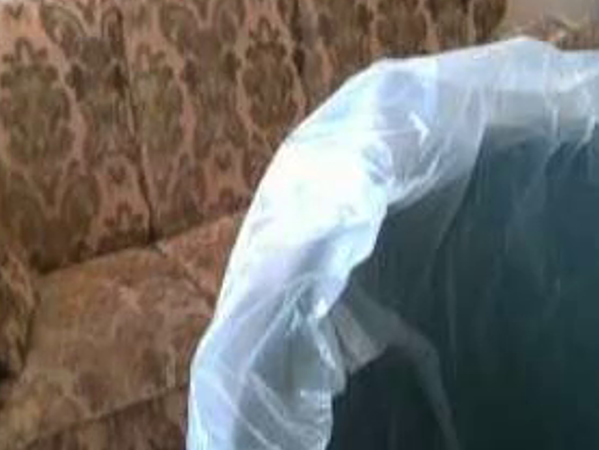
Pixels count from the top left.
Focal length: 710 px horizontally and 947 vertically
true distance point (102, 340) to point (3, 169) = 0.5 metres
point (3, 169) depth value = 1.7 metres
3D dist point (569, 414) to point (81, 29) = 1.7 metres
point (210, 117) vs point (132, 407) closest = Point (132, 407)
